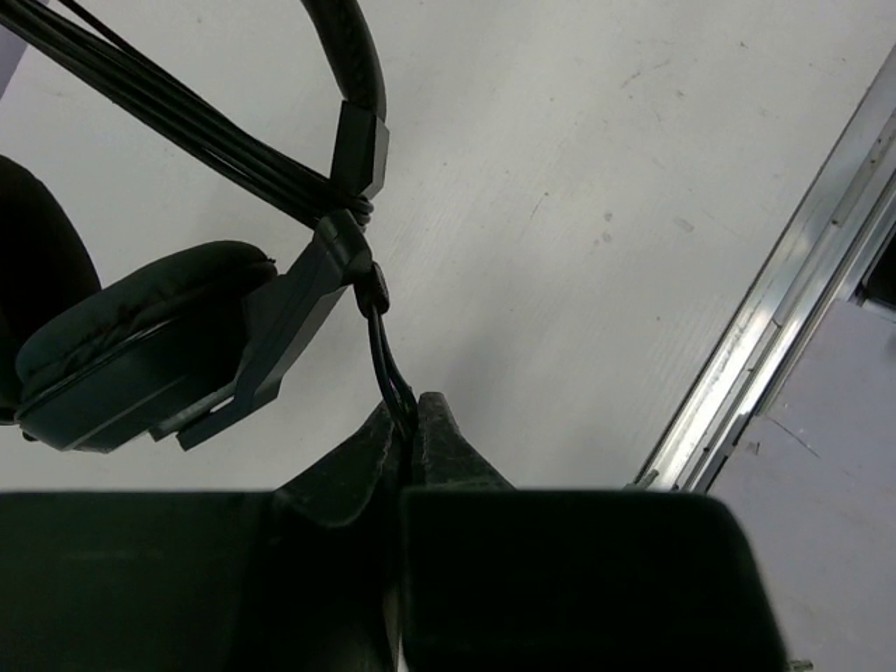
**Guess how far the headphones at column 185, row 346 is from the lens. (in cm) Leave out the unit.**
17.4

**Left or right: where is the headphones at column 185, row 346 relative to the jaws?**
left

